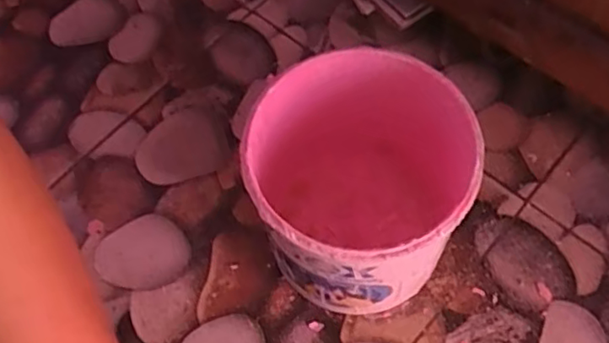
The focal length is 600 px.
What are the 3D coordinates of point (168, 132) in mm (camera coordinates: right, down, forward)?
(-157, -45, 687)

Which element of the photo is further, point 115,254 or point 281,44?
point 281,44

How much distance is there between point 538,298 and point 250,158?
322 mm

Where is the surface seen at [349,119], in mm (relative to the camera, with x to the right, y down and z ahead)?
(43, -50, 572)

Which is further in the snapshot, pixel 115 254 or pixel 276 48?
pixel 276 48

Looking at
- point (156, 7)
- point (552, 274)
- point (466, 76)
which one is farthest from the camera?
point (156, 7)

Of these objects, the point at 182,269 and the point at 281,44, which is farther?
the point at 281,44

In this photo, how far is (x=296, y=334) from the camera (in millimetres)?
572

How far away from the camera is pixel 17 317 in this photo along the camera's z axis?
0.26 m

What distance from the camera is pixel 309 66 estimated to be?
1.611ft

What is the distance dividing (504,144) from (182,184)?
354 millimetres

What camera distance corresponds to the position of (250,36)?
2.446ft

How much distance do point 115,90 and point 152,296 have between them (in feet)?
0.87

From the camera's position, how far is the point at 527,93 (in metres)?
0.67

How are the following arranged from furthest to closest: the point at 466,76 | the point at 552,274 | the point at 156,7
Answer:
the point at 156,7 → the point at 466,76 → the point at 552,274

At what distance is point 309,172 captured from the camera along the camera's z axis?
62.7 centimetres

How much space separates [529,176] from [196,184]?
35.5 centimetres

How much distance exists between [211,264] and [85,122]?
24.3cm

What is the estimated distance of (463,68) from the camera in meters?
0.69

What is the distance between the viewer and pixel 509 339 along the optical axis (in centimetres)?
55.9

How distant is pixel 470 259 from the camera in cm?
59.2

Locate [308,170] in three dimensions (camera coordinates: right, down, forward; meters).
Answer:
(0.004, -0.001, 0.625)

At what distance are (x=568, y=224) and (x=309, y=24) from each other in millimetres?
372
